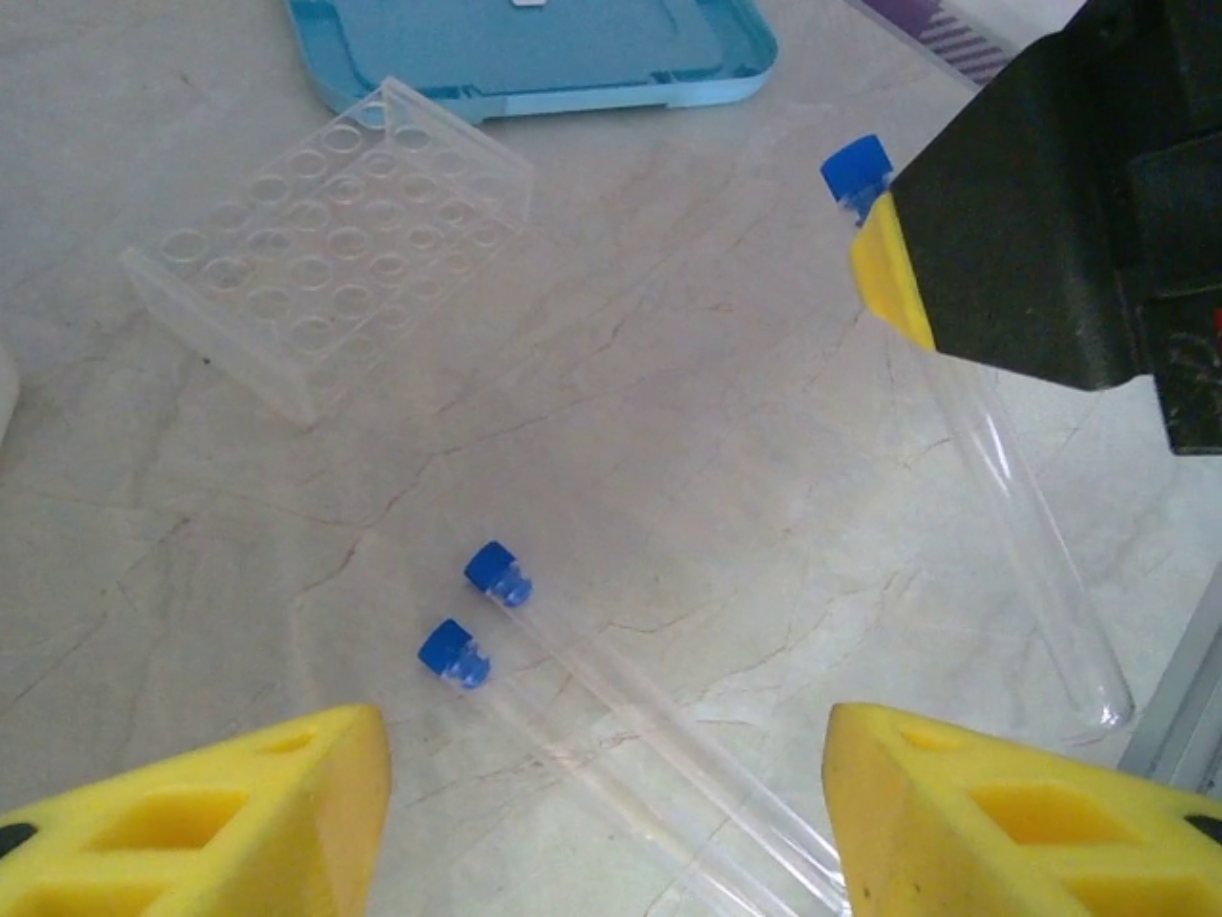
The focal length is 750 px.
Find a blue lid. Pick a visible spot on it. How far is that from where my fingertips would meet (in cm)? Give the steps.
Where the fingertips would meet: pixel (606, 745), depth ≈ 9.3 cm
Blue lid: pixel (489, 58), depth ≈ 37.0 cm
Ahead = object depth - fingertip depth = 37.0 - 9.3 = 27.7 cm
Right of the fingertips ≈ -5.6 cm
Down from the fingertips ≈ -23.5 cm
Total distance = √(ahead² + right² + down²) = √(27.7² + (-5.6)² + (-23.5)²) = 36.8 cm
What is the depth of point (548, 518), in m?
0.267
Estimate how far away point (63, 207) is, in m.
0.291
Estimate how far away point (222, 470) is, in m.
0.253
